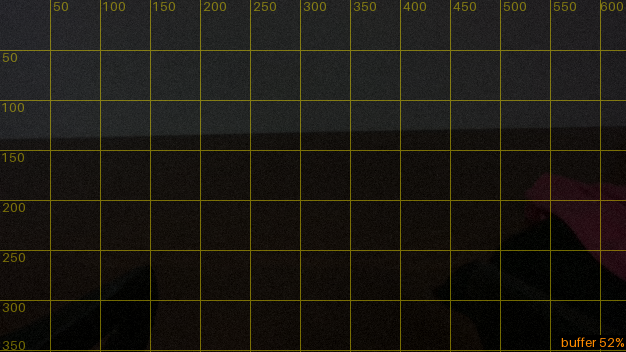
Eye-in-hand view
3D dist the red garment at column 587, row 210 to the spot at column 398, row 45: 361 mm
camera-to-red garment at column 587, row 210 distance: 308 mm
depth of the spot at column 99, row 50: 560 mm
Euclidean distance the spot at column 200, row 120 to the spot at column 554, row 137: 651 mm
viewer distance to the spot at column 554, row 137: 555 mm
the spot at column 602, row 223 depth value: 296 mm
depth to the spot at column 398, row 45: 534 mm
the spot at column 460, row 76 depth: 555 mm
